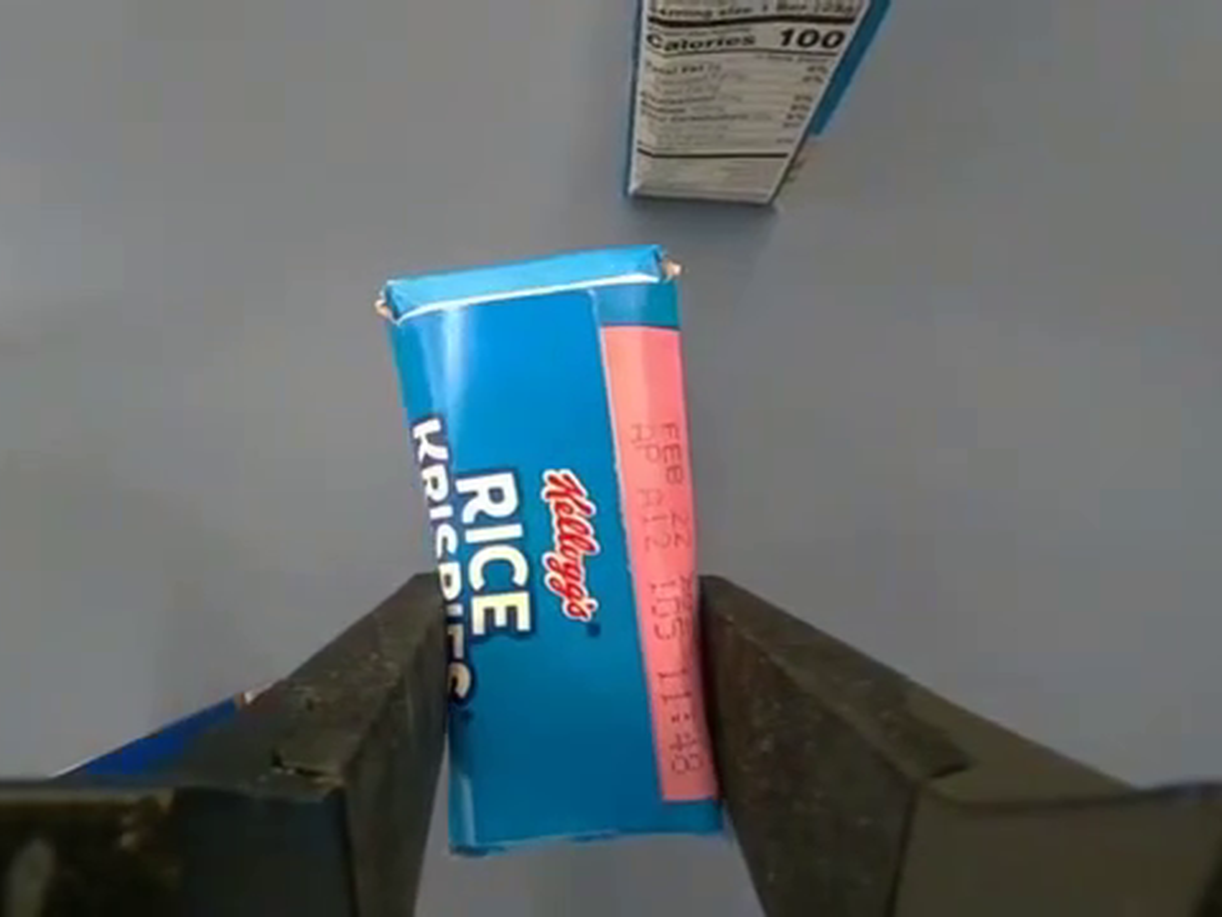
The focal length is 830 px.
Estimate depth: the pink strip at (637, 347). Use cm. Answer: 10
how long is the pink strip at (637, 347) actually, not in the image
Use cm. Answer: 6
